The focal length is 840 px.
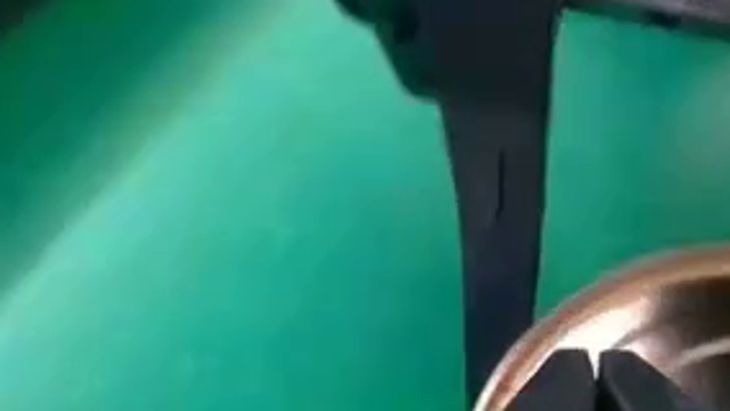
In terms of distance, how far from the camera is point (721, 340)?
0.101 metres

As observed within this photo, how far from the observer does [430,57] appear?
0.104 metres

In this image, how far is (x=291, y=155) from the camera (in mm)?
164

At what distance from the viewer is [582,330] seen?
4.06 inches

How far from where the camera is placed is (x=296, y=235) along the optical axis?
151 mm
